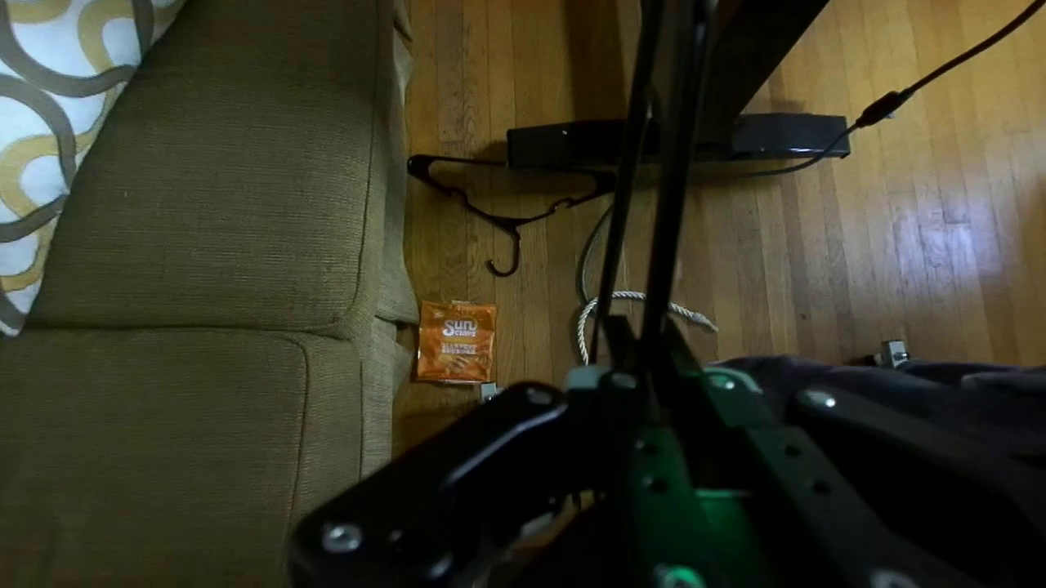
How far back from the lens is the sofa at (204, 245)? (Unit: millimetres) 685 millimetres.
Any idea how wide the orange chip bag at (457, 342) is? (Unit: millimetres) 148 millimetres.
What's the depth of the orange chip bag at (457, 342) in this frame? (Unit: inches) 45.6 inches.
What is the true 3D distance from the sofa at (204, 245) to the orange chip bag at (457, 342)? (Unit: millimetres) 548 millimetres.
